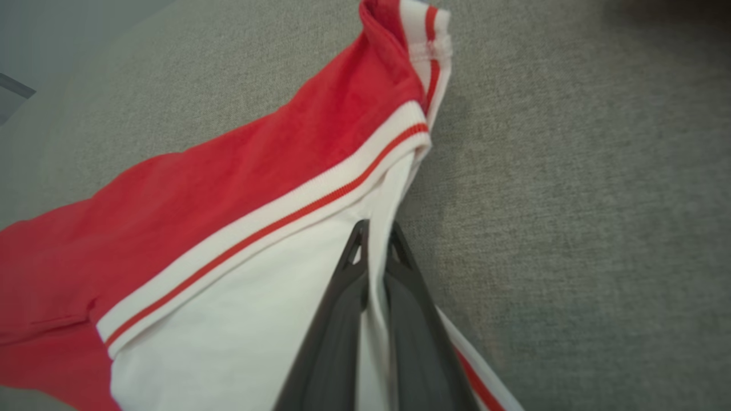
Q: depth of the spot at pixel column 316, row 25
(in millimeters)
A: Approximately 156 mm.
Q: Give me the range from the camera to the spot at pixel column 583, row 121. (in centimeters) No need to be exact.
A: Roughly 10 cm from the viewpoint.
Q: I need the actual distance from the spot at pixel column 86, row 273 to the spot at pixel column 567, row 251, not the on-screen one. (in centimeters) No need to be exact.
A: It's about 24 cm.
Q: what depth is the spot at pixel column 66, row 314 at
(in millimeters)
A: That's 159 mm.
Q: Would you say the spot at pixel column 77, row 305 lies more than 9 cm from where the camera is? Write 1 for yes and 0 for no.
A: 1
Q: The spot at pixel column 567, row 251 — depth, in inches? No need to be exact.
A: I'd say 4 in.
